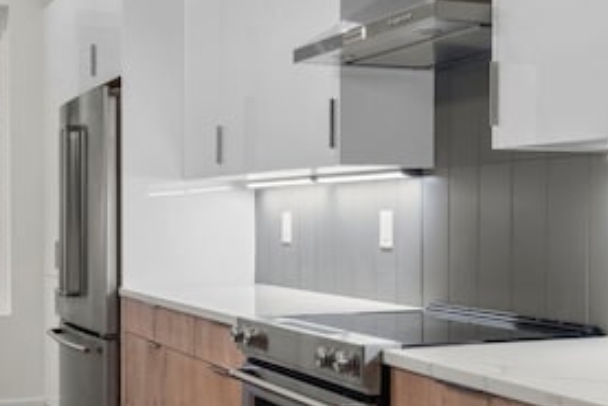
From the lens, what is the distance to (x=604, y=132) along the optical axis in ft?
6.24

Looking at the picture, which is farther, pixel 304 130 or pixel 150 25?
pixel 150 25

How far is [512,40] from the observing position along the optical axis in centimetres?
215

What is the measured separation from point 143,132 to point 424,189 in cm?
149

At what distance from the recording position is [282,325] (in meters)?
2.50

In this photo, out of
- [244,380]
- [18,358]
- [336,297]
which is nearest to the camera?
[244,380]

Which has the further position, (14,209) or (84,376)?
(14,209)

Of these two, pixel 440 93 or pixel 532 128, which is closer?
pixel 532 128

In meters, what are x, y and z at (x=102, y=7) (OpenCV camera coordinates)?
(-0.92, -0.89, 4.26)

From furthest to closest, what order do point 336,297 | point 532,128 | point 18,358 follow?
point 18,358
point 336,297
point 532,128

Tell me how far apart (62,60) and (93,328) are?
1.59 meters

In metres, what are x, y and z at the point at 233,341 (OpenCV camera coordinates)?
(-0.21, 0.42, 2.84)

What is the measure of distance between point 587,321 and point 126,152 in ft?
7.27

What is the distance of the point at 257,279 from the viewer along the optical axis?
4.09 meters

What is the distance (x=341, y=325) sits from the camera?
250 cm

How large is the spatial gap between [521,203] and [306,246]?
1.27 meters

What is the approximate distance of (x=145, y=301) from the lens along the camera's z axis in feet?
12.0

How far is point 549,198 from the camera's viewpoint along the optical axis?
2.50 metres

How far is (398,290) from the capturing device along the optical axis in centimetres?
313

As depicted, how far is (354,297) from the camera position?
133 inches

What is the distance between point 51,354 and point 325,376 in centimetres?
324

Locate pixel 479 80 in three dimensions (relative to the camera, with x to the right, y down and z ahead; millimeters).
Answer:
(497, -349, 2744)

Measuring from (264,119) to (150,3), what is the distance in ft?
3.66
